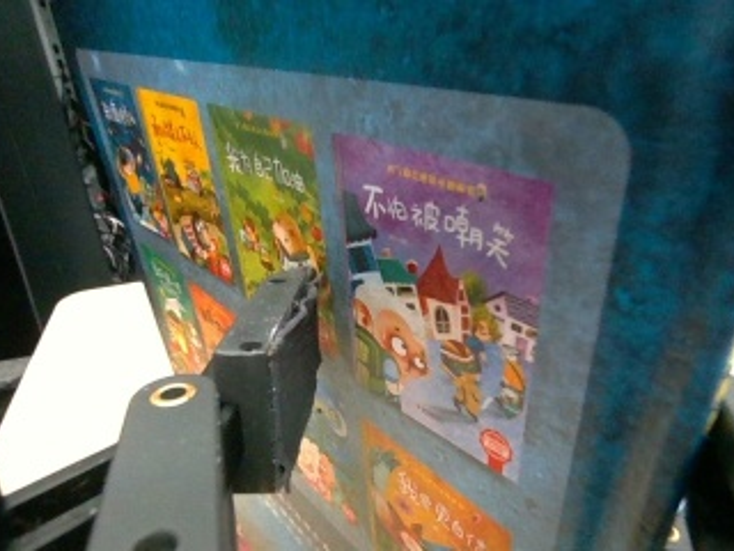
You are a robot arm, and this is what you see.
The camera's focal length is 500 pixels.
How much distance separates the camera from point x=228, y=368?
(1) 7.5 cm (2) 16.3 cm
-> 1
How much distance separates the camera from point x=8, y=288?
(1) 123.3 cm (2) 66.4 cm
-> 1
How much distance separates the camera from point x=69, y=143?
(1) 91.7 cm (2) 133.4 cm
-> 2
How much distance separates the camera from point x=675, y=464?
(1) 3.1 cm (2) 6.2 cm
-> 2
How much distance separates the camera from point x=251, y=359?
(1) 7.5 cm (2) 2.8 cm (3) 4.6 cm (4) 1.7 cm
-> 1
How much distance separates the camera from point x=1, y=363?
(1) 144.4 cm (2) 33.9 cm (3) 70.0 cm
-> 1
Estimate how far from the lens point x=88, y=379 is.
(1) 42.8 cm (2) 66.6 cm
-> 1
how far between point x=1, y=363 and point x=228, y=368
(1) 337.7 cm (2) 172.2 cm
-> 2
